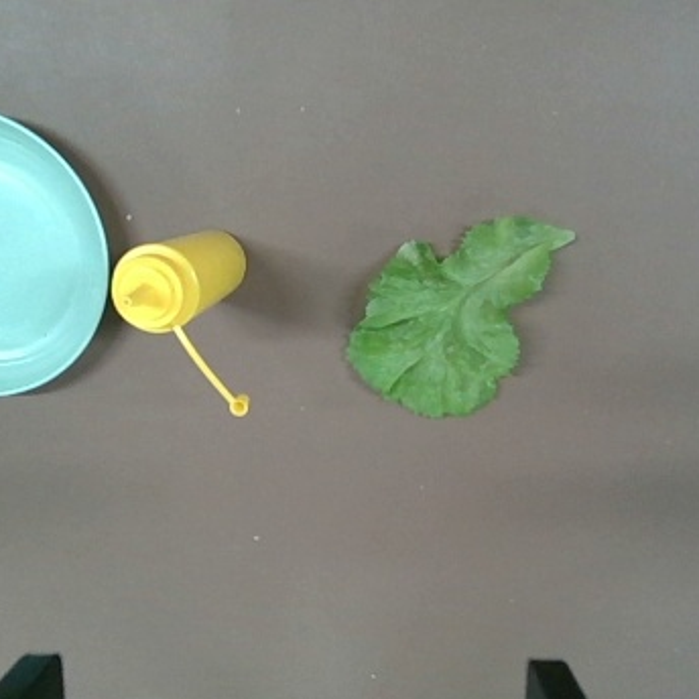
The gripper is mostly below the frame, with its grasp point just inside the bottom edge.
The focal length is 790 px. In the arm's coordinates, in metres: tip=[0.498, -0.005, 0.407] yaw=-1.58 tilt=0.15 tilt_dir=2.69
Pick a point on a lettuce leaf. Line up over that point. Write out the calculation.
Lettuce leaf: at (433, 342)
Going straight down, the gripper lands at: (370, 332)
Error right in the picture: about 0.044 m
Error up in the picture: about -0.008 m
Picture right, in the arm's axes = (cos(yaw), sin(yaw)) = (cos(-1.58), sin(-1.58)) = (-0.009, -1.000)
Picture up, in the arm's axes = (-sin(yaw), cos(yaw)) = (1.000, -0.009)
Move = error right * picture right + error up * picture up = 0.044 * (-0.009, -1.000) + (-0.008) * (1.000, -0.009) = (-0.008, -0.044) m
Target = tip + move = (0.498, -0.005) + (-0.008, -0.044) = (0.490, -0.049) m
Distance to move = sqrt((-0.008)^2 + (-0.044)^2) = 0.045 m
Lined up before the move (within 0.02 m)? 0.045 >= 0.02, so no
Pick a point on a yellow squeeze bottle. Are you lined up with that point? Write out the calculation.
Yellow squeeze bottle: at (171, 281)
Going straight down, the gripper lands at: (370, 332)
Error right in the picture: about -0.097 m
Error up in the picture: about 0.052 m
Picture right, in the arm's axes = (cos(yaw), sin(yaw)) = (cos(-1.58), sin(-1.58)) = (-0.009, -1.000)
Picture up, in the arm's axes = (-sin(yaw), cos(yaw)) = (1.000, -0.009)
Move = error right * picture right + error up * picture up = -0.097 * (-0.009, -1.000) + 0.052 * (1.000, -0.009) = (0.053, 0.097) m
Target = tip + move = (0.498, -0.005) + (0.053, 0.097) = (0.551, 0.092) m
Distance to move = sqrt(0.053^2 + 0.097^2) = 0.111 m
Lined up (within 0.02 m)? 0.111 >= 0.02, so no
